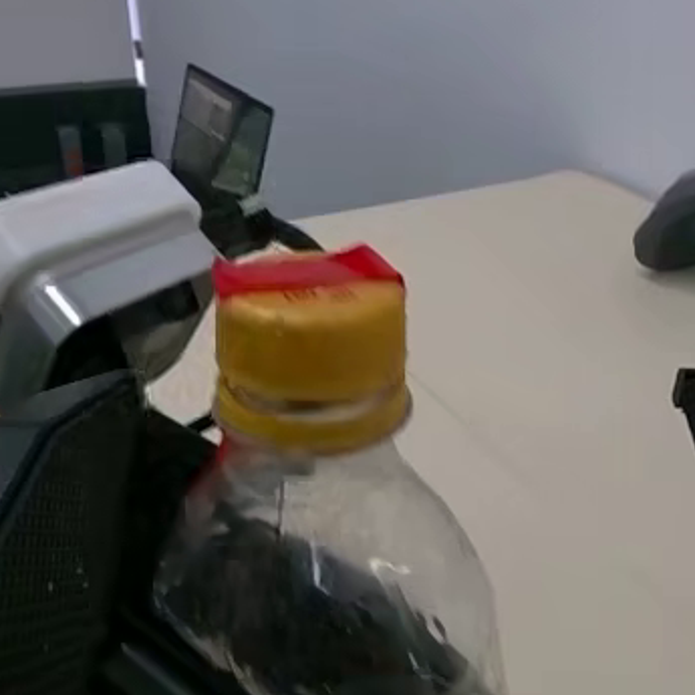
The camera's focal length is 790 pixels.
The yellow cap near (311,359) is at a depth of ten centimetres.
The actual distance between the bottle near (329,623) and the yellow cap near (311,359) is close to four centimetres.
Seen from the camera, the bottle near (329,623) lies at a depth of eleven centimetres.
